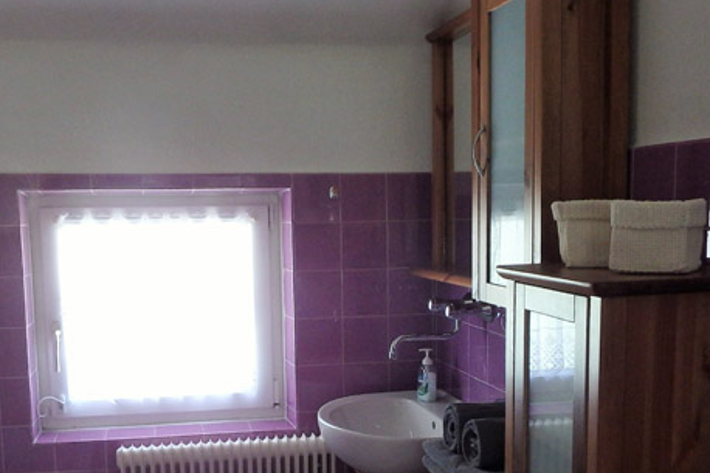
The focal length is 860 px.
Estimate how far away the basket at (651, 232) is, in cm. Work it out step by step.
Opposite edges: (610, 236), (705, 236)
Real size ≈ 15.8 cm
Size in pixels = 705 - 610 = 95 px
Distance = focal length * real size / size in pixels = 860 * 15.8 / 95 = 143.0 cm
